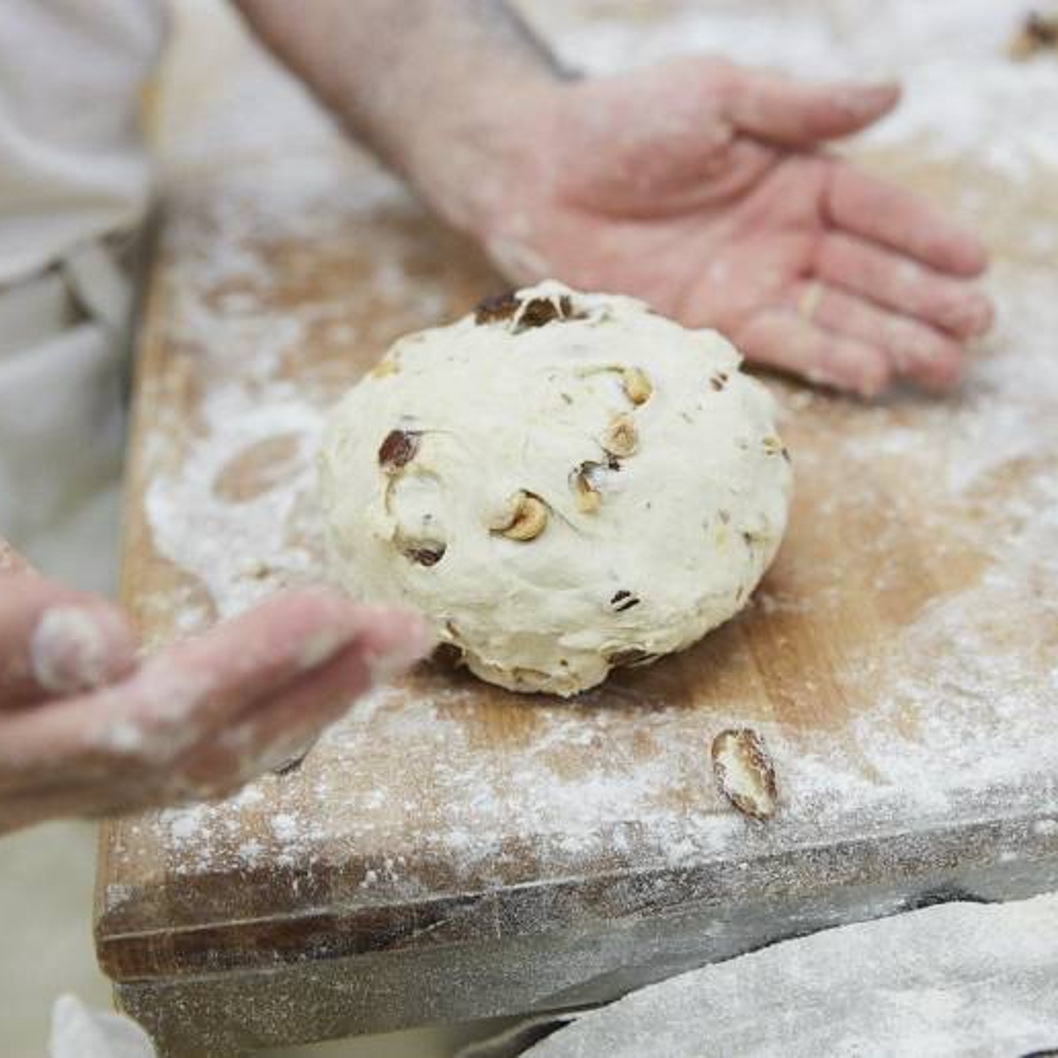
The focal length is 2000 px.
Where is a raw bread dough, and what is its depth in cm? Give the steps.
Location: (558, 484)
Edges: (324, 484), (788, 484)
Size in the image = 788 − 324 = 464 px
Real size ≈ 16.5 cm
Depth = focal length × real size / size in the image = 2000 × 16.5 / 464 = 71.1 cm
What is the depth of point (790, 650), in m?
0.747
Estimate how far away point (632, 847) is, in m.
0.679
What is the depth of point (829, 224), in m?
0.904
